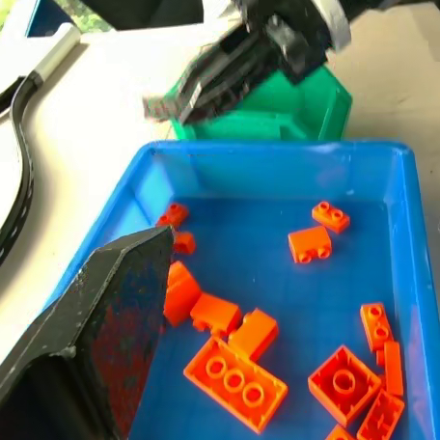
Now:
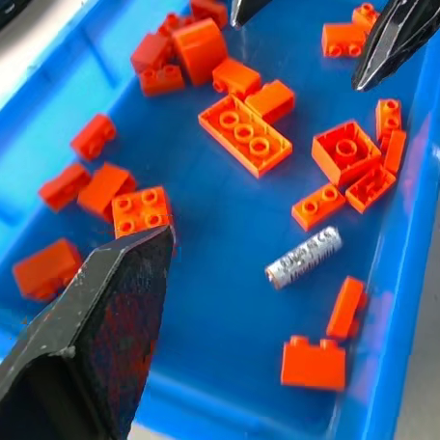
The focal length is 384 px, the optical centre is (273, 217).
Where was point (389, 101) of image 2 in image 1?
[372, 307]
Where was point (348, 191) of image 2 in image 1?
[359, 434]
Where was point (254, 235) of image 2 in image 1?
out of view
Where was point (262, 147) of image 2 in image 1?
[257, 394]
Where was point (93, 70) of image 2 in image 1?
hidden
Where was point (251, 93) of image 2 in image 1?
[233, 329]
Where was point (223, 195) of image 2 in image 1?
out of view
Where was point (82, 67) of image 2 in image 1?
hidden
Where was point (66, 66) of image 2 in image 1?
hidden
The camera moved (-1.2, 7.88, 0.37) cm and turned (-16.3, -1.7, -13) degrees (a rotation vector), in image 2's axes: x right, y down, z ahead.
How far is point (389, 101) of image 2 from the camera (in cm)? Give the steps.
In image 1: (372, 307)
Lens distortion: small
Corrected for the turn = (372, 307) rotated by (16.3, 1.7, 13) degrees = (371, 218)
Parallax in y = 218 − 101 = 117 px
Pixels from centre = 218 − 217 = 1 px
Depth = (focal length × move down − pixels from centre × move ahead) ÷ parallax = (384 × 7.88 − 1 × 0.37) ÷ 117 = (3025.92 − 0.37) ÷ 117 = 3025.55 ÷ 117 = 25.9 cm
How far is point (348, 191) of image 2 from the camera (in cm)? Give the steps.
In image 1: (359, 434)
Lens distortion: small
Corrected for the turn = (359, 434) rotated by (16.3, 1.7, 13) degrees = (327, 321)
Parallax in y = 321 − 191 = 130 px
Pixels from centre = 321 − 217 = 104 px
Depth = (focal length × move down − pixels from centre × move ahead) ÷ parallax = (384 × 7.88 − 104 × 0.37) ÷ 130 = (3025.92 − 38.48) ÷ 130 = 2987.44 ÷ 130 = 23.0 cm
